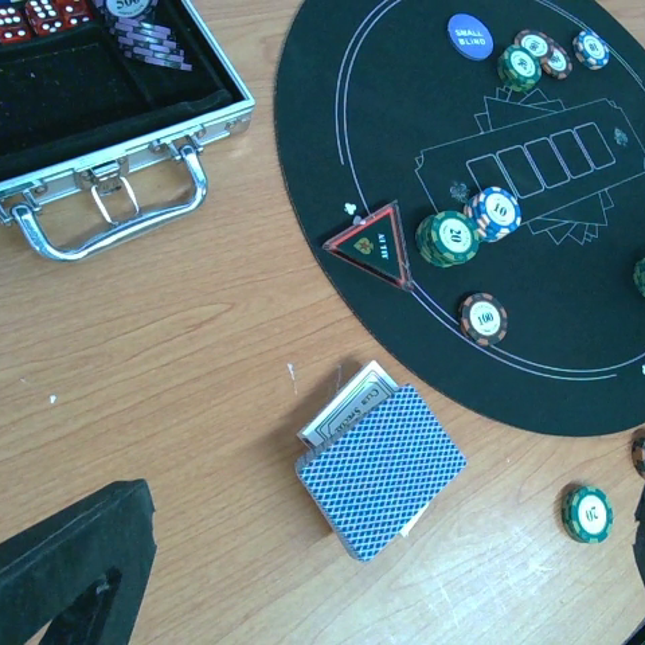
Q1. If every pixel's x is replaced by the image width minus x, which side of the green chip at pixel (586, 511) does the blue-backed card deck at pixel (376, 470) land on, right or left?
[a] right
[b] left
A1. a

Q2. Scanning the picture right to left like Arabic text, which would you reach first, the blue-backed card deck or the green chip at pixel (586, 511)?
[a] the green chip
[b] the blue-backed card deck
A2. a

